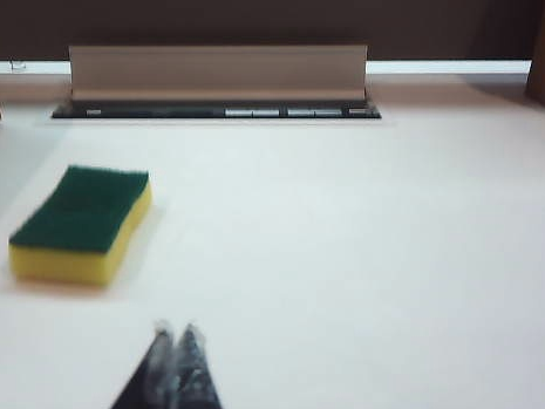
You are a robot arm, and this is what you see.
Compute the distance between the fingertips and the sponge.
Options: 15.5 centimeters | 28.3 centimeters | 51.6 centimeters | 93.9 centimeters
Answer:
28.3 centimeters
